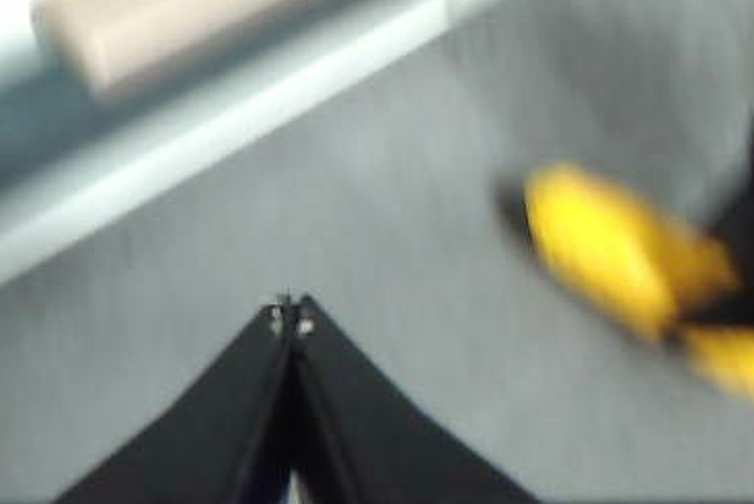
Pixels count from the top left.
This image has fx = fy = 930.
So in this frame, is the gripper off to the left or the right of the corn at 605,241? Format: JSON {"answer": "left"}
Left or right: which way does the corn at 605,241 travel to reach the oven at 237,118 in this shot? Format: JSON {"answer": "left"}
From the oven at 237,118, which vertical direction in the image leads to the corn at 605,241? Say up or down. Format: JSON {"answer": "down"}
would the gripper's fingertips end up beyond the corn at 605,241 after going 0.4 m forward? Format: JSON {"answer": true}
